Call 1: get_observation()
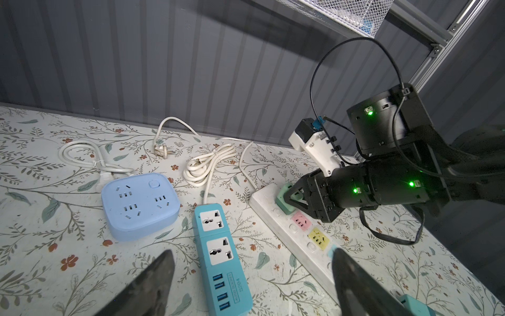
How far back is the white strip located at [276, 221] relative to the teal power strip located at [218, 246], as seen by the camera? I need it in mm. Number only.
73
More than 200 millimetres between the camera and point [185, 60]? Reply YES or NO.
YES.
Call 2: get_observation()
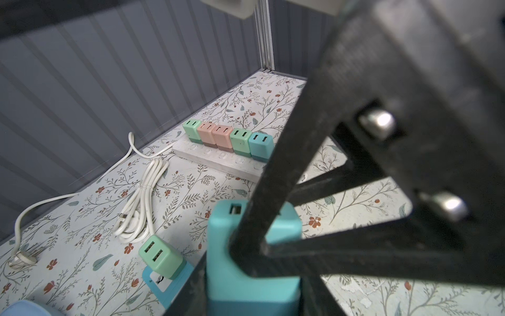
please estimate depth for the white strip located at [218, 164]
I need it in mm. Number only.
365
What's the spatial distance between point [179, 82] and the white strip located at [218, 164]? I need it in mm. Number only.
321
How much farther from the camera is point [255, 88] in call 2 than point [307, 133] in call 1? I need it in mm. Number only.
317
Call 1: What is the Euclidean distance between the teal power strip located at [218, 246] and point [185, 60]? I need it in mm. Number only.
421
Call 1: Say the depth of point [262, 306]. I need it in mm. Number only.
253
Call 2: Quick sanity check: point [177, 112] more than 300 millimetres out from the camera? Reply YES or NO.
YES.
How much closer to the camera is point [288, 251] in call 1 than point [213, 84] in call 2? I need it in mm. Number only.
289
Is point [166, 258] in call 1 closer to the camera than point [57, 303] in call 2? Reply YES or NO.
YES.
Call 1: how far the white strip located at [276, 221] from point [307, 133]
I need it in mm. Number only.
167
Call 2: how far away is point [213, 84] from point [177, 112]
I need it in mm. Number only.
157
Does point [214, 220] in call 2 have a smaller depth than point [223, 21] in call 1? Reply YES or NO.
YES.
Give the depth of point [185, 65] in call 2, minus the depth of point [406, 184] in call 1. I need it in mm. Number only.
333
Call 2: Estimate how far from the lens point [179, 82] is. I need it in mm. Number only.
536
